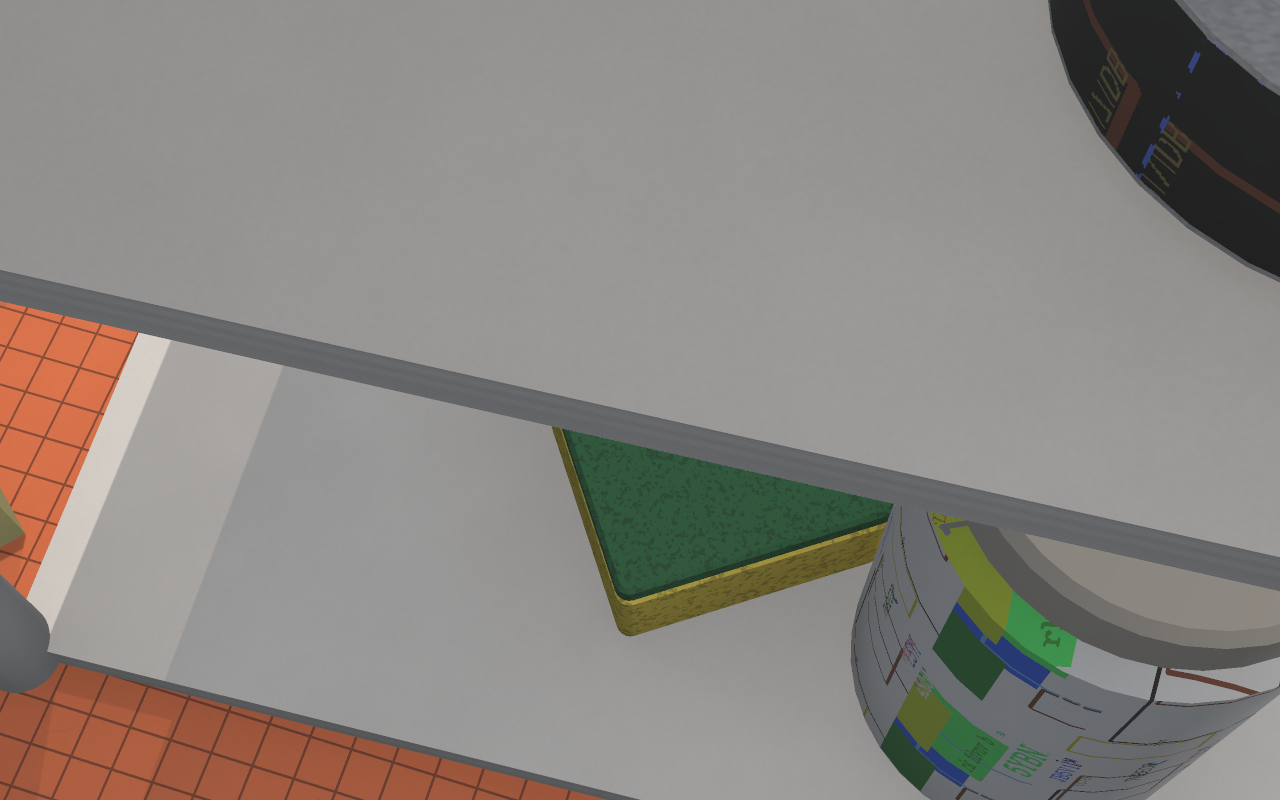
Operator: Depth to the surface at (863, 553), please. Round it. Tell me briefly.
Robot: About 37 cm.
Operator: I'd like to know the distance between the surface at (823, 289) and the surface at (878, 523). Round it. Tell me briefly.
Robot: Around 17 cm, point to point.
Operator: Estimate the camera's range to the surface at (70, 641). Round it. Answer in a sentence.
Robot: The surface at (70, 641) sits about 37 cm away.
